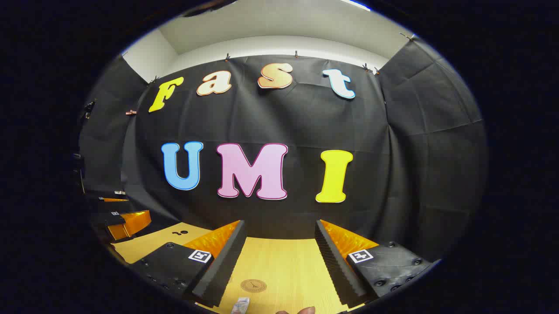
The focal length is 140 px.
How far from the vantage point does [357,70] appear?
0.669 m

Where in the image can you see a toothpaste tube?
[241, 305]

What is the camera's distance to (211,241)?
88 millimetres

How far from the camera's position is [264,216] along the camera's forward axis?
0.688 meters

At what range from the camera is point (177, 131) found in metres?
0.663

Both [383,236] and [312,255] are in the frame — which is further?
[383,236]

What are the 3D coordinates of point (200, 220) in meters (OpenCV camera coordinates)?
(-0.497, 0.425, 0.703)

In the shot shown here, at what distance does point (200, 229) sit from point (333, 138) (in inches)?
40.60

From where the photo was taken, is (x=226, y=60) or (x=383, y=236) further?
(x=226, y=60)

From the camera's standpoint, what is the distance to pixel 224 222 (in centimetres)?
70.1

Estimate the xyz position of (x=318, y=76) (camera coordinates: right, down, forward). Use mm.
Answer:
(228, -574, 674)

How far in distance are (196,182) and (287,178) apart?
504 mm

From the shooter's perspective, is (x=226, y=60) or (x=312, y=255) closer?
(x=312, y=255)

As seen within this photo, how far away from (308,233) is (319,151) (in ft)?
1.697

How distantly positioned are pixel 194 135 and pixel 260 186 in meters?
0.491

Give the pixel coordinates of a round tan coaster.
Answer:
[253, 285]

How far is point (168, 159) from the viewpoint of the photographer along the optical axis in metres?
0.668

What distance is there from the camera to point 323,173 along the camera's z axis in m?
0.669

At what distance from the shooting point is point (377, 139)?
2.156 ft
